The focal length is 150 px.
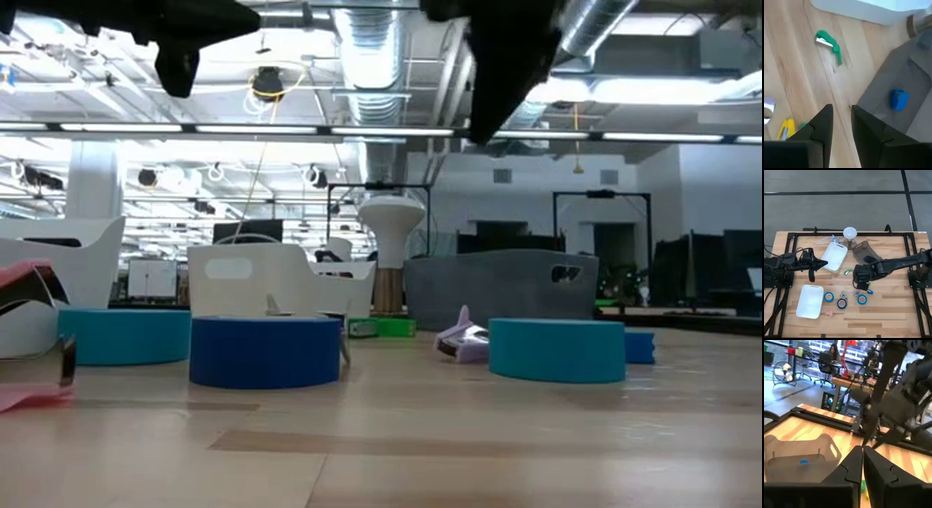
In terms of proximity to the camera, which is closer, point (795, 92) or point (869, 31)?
point (795, 92)

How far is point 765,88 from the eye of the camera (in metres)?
0.233

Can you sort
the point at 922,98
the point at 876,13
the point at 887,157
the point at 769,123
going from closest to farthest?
the point at 887,157 → the point at 769,123 → the point at 876,13 → the point at 922,98

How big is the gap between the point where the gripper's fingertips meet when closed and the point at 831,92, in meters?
0.166

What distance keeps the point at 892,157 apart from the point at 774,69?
23.6 cm

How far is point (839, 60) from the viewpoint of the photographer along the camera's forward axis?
0.278m

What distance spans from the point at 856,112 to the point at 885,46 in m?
0.254

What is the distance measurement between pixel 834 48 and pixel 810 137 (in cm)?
22.5

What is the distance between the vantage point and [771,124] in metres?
0.234

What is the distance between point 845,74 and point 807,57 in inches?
2.97

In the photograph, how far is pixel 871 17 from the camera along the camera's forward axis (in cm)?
29.0

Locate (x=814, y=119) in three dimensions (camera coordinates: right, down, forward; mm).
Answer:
(-18, 19, 79)

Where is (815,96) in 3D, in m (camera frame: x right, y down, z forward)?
(-0.057, 0.022, 0.263)

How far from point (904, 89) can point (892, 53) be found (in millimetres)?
79

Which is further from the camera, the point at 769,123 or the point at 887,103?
the point at 887,103

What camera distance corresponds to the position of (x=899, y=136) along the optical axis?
6.6cm

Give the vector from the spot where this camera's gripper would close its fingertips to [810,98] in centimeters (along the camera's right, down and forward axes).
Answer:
(-6.1, 0.6, 15.0)

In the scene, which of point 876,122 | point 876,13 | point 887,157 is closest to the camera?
point 887,157

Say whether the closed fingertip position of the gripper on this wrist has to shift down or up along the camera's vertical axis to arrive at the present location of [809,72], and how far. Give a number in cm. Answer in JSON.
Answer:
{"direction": "up", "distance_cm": 3.9}

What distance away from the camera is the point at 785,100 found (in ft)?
0.800

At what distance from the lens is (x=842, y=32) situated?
0.941 feet

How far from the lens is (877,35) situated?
31.3 cm

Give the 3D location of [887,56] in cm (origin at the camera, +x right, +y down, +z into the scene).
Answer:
(7.9, -5.6, 32.0)

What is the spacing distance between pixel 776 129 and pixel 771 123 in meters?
0.013

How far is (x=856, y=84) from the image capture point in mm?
292

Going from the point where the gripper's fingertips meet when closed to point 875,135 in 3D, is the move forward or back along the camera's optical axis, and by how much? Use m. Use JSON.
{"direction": "back", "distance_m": 0.043}

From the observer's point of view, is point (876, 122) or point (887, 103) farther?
point (887, 103)
